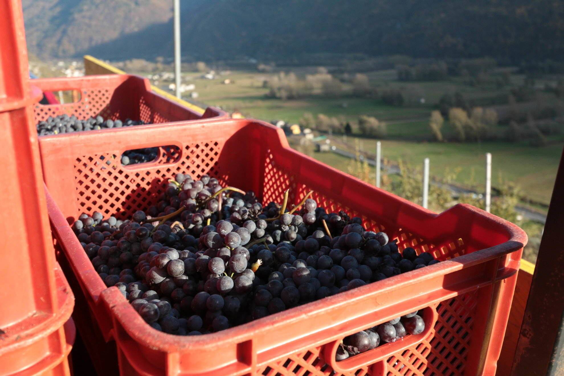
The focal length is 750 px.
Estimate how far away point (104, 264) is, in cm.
142.8
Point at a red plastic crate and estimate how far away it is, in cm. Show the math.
Location: (115, 100)
Opposite edges: (34, 84), (227, 115)
Size in pixels = sqrt((227 - 34)^2 + (115 - 84)^2) = 195 px
Physical size ≈ 43.0 cm
Depth = focal length * physical size / size in pixels = 750 * 43.0 / 195 = 165.4 cm
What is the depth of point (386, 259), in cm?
139.9
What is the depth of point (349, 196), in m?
1.445
